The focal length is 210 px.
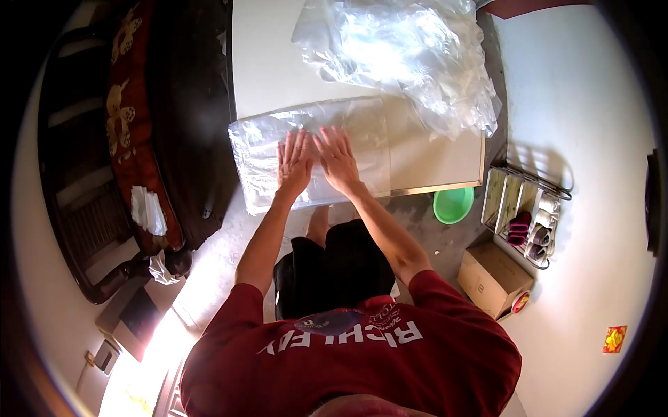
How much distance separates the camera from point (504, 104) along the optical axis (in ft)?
3.31

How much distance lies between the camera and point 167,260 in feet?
2.67

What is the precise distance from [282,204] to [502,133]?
151.2 centimetres

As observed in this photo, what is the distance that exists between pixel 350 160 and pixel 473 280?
1413mm

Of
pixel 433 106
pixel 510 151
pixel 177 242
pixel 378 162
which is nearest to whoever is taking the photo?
pixel 433 106

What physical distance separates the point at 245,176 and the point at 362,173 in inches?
13.44

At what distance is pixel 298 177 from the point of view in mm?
541

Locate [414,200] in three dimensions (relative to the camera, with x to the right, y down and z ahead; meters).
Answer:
(0.488, -0.021, 1.242)

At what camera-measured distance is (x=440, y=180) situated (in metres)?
0.63

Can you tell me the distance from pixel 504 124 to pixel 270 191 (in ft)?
5.08

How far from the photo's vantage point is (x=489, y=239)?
129.6cm

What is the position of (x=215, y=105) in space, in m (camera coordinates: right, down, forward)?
(-0.719, -0.593, 1.036)

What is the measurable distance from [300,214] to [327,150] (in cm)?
83.7

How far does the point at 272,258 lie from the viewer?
0.42 m

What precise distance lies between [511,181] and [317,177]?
128.3cm

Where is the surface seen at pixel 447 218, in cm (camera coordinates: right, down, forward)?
(69.9, 8.5, 119.5)

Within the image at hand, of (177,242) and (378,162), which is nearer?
(378,162)

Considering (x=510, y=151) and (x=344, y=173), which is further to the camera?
(x=510, y=151)

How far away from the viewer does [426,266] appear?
35.1 cm

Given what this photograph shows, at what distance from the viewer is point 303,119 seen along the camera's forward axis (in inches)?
21.15

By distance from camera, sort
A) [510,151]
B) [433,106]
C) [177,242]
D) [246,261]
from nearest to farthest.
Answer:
[246,261] → [433,106] → [177,242] → [510,151]

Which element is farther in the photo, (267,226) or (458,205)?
(458,205)

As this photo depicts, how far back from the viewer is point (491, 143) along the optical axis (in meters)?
1.15
